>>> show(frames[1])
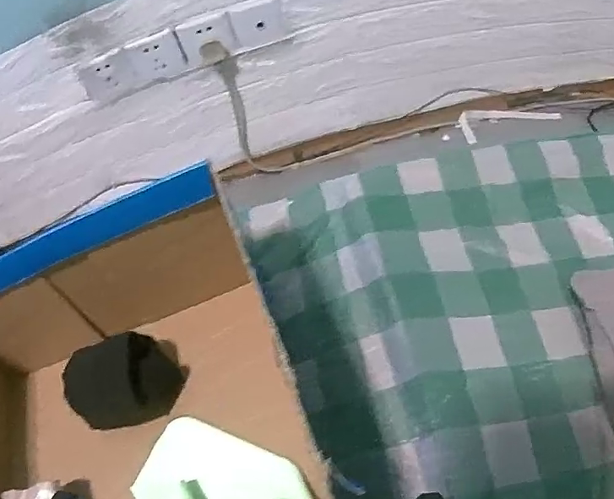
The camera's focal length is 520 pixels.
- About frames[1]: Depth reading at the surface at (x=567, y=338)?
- approx. 0.290 meters
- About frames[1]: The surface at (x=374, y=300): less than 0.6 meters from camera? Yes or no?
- yes
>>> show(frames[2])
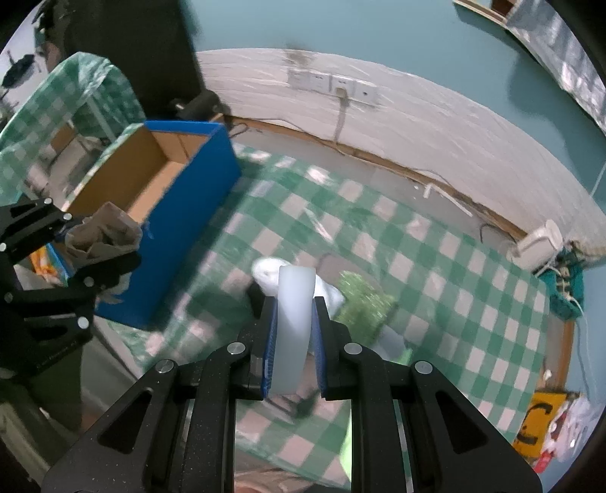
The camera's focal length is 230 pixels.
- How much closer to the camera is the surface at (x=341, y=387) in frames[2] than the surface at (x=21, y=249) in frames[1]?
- 0.210 meters
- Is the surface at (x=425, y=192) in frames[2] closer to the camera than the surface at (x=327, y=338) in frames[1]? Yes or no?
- no
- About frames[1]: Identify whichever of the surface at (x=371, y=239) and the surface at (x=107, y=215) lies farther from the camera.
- the surface at (x=371, y=239)
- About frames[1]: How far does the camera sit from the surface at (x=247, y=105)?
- approx. 0.880 meters
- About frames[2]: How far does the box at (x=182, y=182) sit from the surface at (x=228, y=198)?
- approx. 0.113 meters
